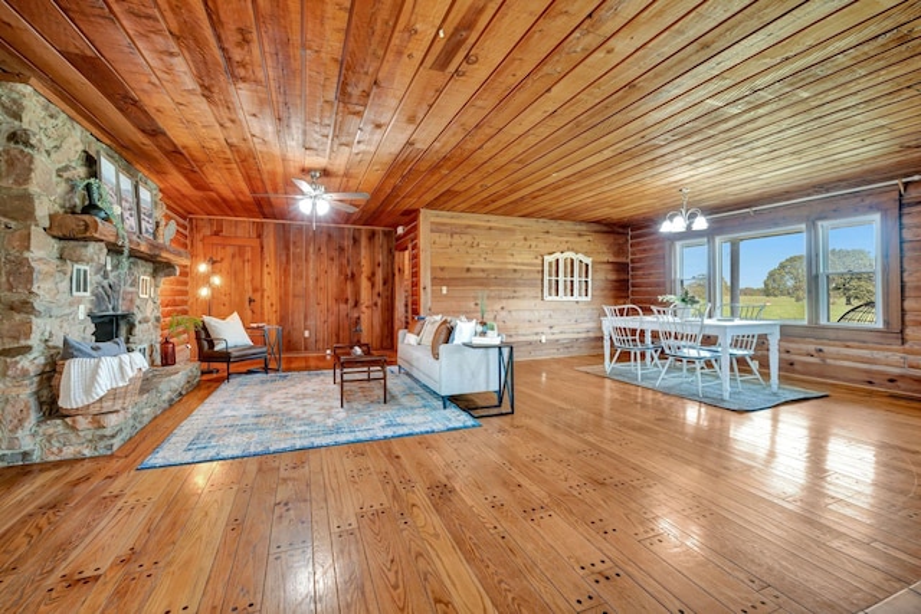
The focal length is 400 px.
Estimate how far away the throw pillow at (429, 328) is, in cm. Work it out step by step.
Opposite edges: (435, 315), (421, 345)
True size: about 42.2 cm
Apparent size = sqrt((435 - 421)^2 + (345 - 315)^2) = 33 px
Distance = focal length * true size / apparent size = 400 * 42.2 / 33 = 511.5 cm
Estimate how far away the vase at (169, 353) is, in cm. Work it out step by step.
Opposite edges: (167, 336), (168, 366)
True size: about 37.2 cm
Apparent size = sqrt((168 - 167)^2 + (366 - 336)^2) = 30 px
Distance = focal length * true size / apparent size = 400 * 37.2 / 30 = 496.0 cm
